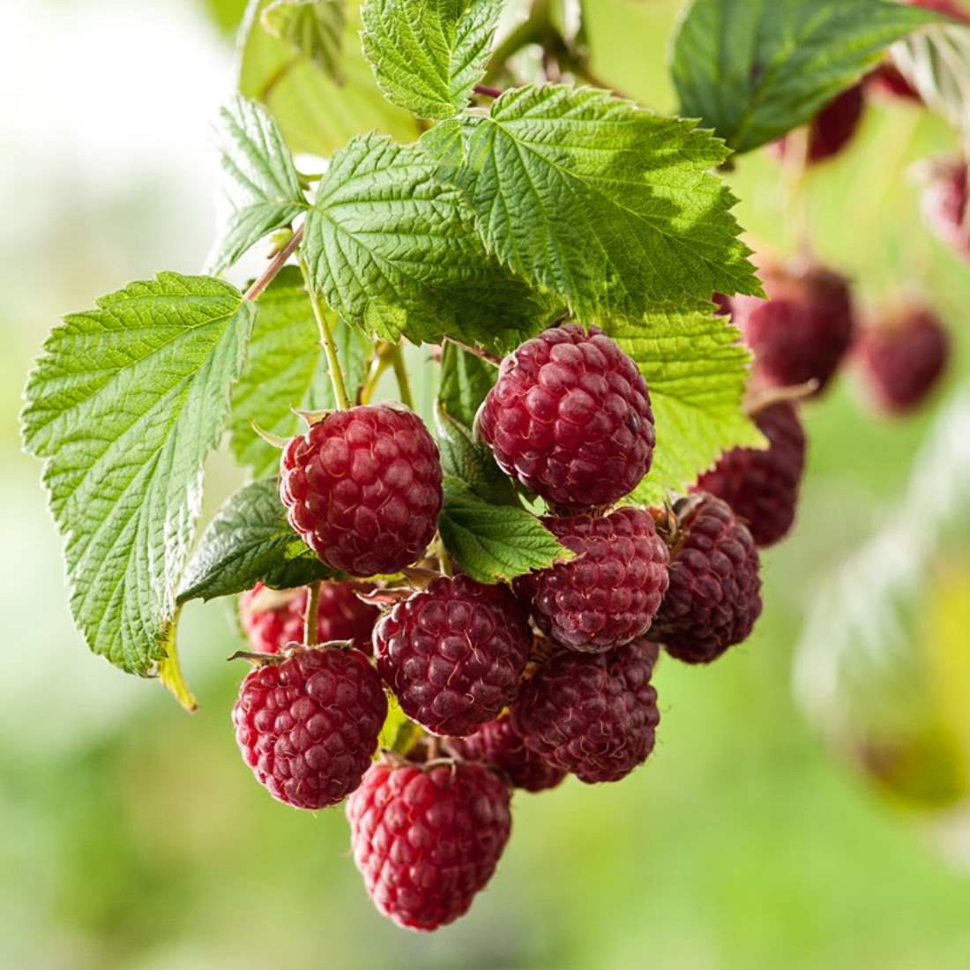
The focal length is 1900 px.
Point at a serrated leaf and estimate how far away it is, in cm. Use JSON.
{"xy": [134, 447], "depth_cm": 23.0}
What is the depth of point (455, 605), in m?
0.223
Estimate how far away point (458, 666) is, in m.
0.218
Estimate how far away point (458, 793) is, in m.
0.252
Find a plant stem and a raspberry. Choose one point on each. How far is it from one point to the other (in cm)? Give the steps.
Plant stem: at (327, 341), depth ≈ 22.7 cm
Raspberry: at (570, 417), depth ≈ 21.6 cm
Gap across the image ≈ 3.0 cm
Depth gap = 22.7 - 21.6 = 1.1 cm
Straight-line distance = √(gap across the image² + depth gap²) = √(3.0² + 1.1²) = 3.2 cm
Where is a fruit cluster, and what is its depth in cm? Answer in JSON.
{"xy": [495, 639], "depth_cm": 22.2}
